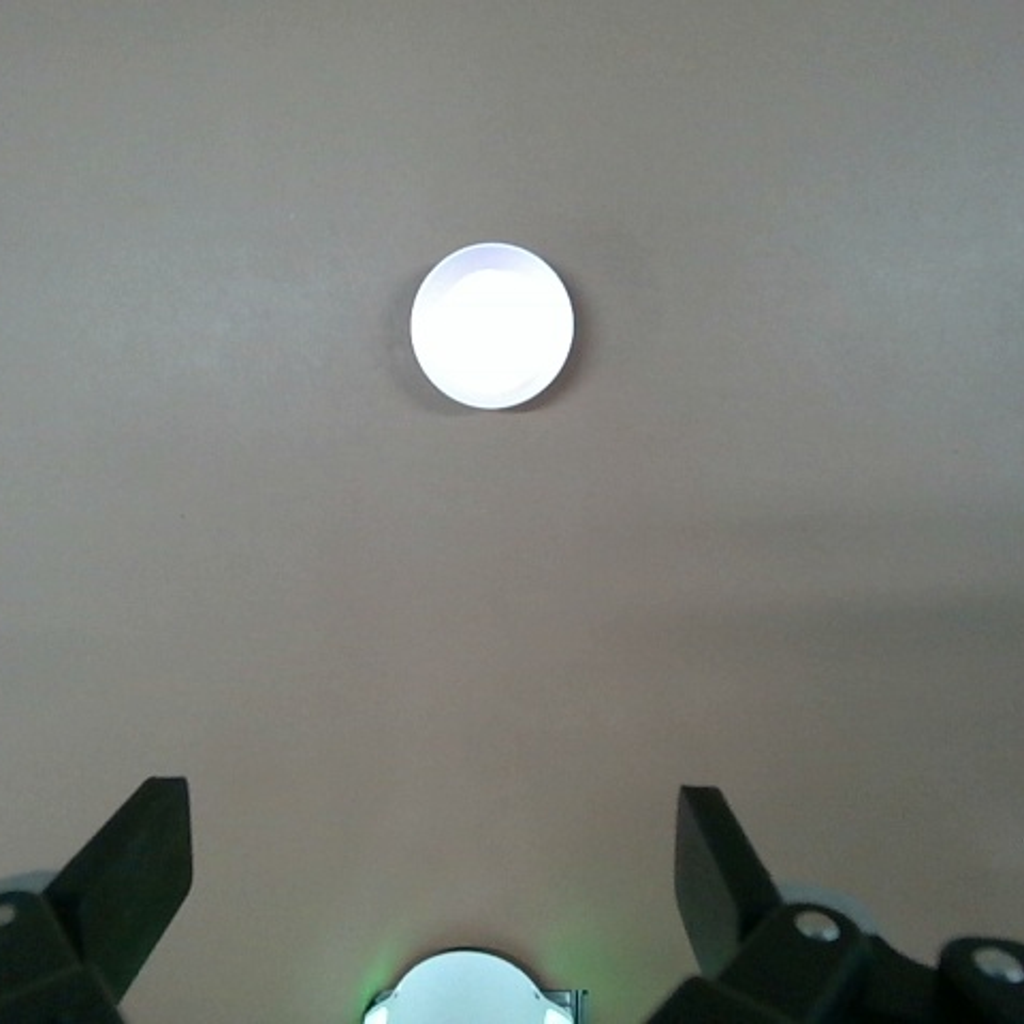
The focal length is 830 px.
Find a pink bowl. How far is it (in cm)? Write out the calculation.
Pixel: (491, 325)
Endpoints: (492, 244), (492, 410)
Apparent size = 410 - 244 = 166 px
Physical size: about 12.3 cm
Distance = focal length * physical size / apparent size = 830 * 12.3 / 166 = 61.5 cm
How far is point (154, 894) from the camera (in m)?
0.138
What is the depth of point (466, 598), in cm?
67.5
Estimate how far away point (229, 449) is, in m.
0.667
